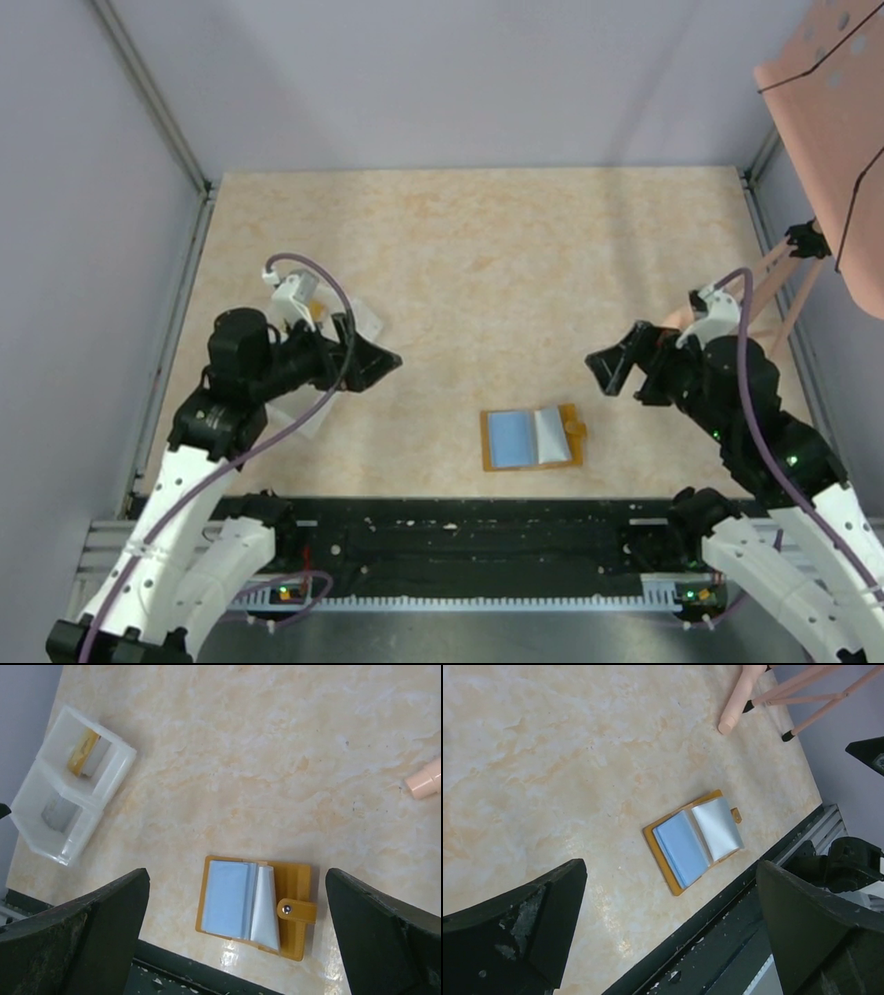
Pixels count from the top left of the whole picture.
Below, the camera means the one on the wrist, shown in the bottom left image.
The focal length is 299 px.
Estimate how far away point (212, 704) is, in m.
0.477
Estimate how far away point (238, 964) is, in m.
0.370
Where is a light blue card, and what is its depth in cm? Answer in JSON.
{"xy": [227, 897], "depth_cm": 38.5}
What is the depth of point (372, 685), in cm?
35.7
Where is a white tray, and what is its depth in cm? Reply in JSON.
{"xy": [116, 774], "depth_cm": 49.9}
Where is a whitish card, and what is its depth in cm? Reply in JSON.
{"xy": [266, 906], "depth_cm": 33.3}
